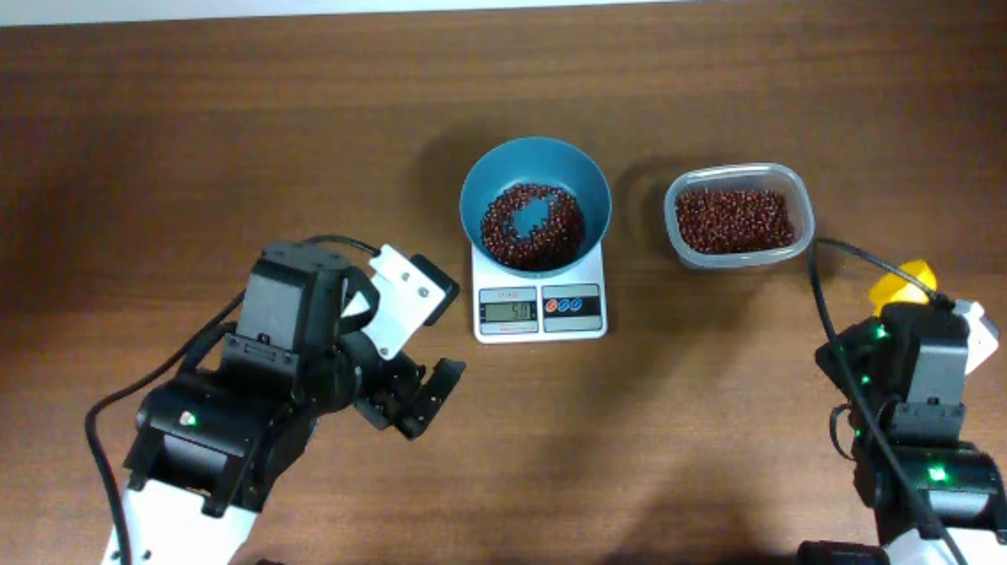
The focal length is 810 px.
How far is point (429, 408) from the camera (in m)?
0.626
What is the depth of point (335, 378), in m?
0.563
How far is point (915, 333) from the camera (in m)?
0.565
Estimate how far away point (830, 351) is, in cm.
70.3
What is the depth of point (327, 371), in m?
0.556
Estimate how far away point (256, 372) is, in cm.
50.7
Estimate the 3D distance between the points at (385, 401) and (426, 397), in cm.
3.1
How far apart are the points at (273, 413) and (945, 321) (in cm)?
46.7
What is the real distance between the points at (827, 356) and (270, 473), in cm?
47.8
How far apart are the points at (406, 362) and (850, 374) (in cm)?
37.9
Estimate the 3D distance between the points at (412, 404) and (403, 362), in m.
0.045
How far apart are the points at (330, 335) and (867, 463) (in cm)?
37.8
